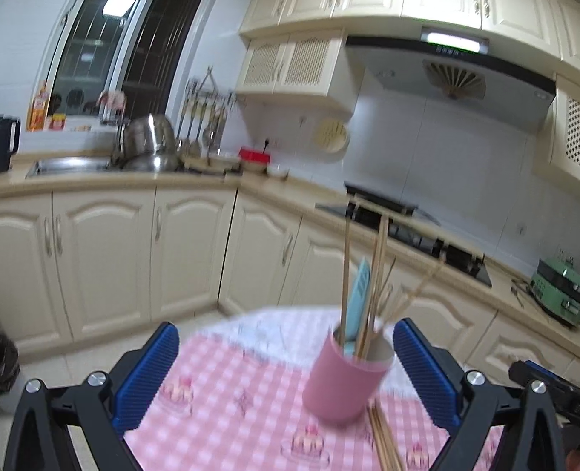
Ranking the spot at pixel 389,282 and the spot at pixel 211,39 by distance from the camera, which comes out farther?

The spot at pixel 211,39.

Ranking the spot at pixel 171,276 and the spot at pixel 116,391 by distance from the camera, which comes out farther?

The spot at pixel 171,276.

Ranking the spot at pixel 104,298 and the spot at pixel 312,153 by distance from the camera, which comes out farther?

The spot at pixel 312,153.

